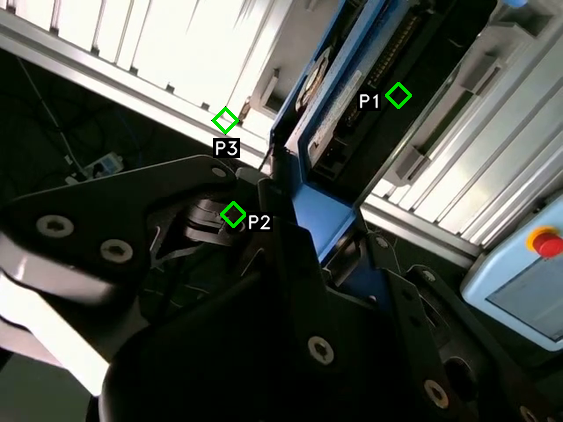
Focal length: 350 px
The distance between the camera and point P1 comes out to 4.5 in.
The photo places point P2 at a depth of 4.2 in.
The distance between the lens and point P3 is 15.0 in.
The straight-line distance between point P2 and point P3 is 11.6 in.
